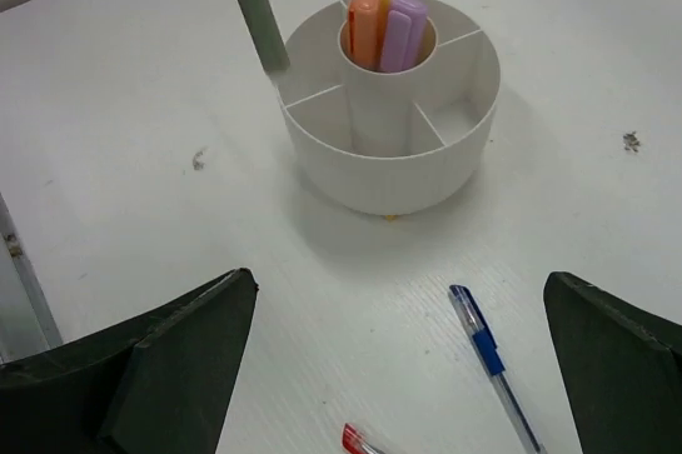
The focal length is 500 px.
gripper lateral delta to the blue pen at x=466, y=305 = 4.6 cm right
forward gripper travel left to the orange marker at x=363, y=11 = 18.1 cm
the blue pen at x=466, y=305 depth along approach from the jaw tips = 8.9 cm
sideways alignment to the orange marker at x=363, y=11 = 2.0 cm left
